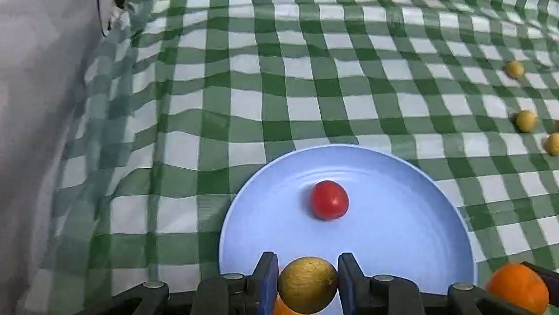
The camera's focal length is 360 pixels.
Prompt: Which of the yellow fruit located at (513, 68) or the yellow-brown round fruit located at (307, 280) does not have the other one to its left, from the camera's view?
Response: The yellow-brown round fruit

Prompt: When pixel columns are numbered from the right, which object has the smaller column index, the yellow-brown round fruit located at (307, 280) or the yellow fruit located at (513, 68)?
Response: The yellow fruit

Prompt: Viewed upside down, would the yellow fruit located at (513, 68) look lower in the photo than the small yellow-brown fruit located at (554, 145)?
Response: Yes

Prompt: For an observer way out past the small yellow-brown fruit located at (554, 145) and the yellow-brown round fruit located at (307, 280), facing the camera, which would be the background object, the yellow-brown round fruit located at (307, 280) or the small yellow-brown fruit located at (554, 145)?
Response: The yellow-brown round fruit

